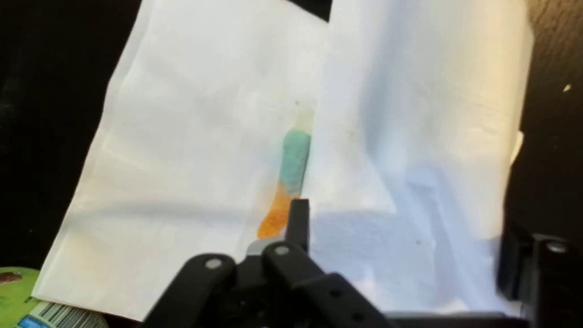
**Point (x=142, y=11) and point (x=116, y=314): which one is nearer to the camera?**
point (x=142, y=11)

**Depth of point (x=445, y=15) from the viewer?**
about 0.164m

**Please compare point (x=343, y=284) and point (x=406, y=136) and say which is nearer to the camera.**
point (x=343, y=284)

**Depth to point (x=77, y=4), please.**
about 0.181m

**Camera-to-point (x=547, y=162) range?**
about 0.186m

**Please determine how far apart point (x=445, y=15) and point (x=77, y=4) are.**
about 0.150m

